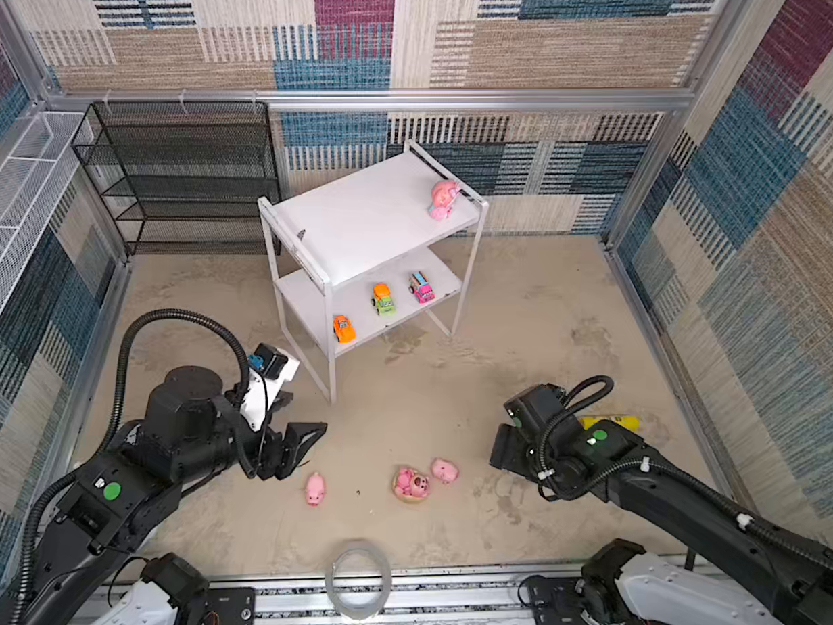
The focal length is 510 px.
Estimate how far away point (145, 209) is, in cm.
115.3
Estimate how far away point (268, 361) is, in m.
0.57
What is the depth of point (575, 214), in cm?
123.3
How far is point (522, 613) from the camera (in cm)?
75.5
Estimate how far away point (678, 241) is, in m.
1.03
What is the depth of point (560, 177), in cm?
114.7
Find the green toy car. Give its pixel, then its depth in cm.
(382, 299), 88.2 cm
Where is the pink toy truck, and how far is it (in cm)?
(424, 293), 89.8 cm
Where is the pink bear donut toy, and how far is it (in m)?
(410, 485), 0.837 m
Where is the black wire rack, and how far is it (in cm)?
(174, 176), 112.0 cm
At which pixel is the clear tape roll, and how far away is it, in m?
(377, 554), 0.775 m
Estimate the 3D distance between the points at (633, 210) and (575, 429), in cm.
74.3
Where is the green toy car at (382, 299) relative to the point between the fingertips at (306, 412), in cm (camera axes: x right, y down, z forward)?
11.3, -14.6, 20.6
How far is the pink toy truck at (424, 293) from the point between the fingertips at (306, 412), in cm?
32.9
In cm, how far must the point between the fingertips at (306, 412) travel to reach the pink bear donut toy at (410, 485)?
27.4
